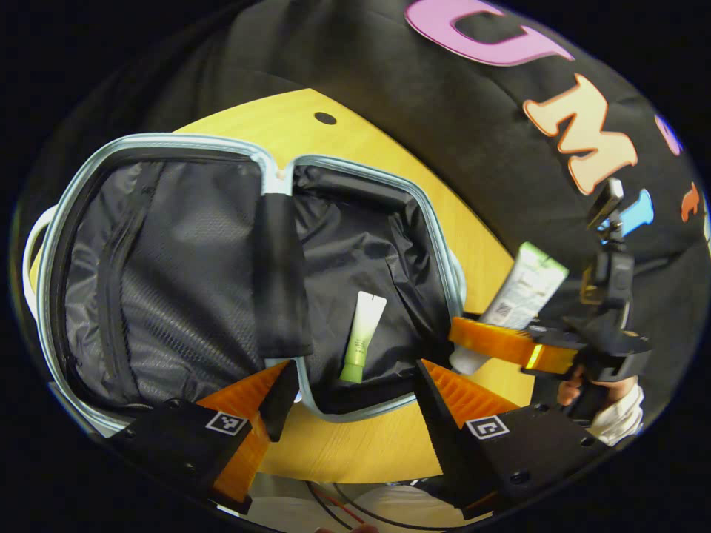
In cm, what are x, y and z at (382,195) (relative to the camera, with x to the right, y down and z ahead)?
(4.0, -12.2, 33.8)

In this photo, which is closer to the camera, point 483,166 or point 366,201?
point 366,201

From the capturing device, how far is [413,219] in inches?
14.14

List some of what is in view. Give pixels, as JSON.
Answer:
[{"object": "suitcase", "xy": [132, 296]}]

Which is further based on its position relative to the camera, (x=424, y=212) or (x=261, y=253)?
(x=424, y=212)

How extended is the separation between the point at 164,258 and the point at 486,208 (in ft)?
2.311

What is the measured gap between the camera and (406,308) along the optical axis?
32.1cm

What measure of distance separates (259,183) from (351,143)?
0.305m

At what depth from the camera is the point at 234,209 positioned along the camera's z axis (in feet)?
0.685

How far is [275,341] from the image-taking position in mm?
178

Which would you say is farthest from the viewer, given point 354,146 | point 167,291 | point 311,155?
point 354,146

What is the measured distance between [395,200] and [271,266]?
0.236m

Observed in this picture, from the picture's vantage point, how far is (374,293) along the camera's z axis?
30.5 cm

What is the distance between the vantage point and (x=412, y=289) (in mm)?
333

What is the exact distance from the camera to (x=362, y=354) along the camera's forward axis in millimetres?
250

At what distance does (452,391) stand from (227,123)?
1.602 ft

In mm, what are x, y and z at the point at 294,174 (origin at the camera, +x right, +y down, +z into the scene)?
(-73, -125, 258)

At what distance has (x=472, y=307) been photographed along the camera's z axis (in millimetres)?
457
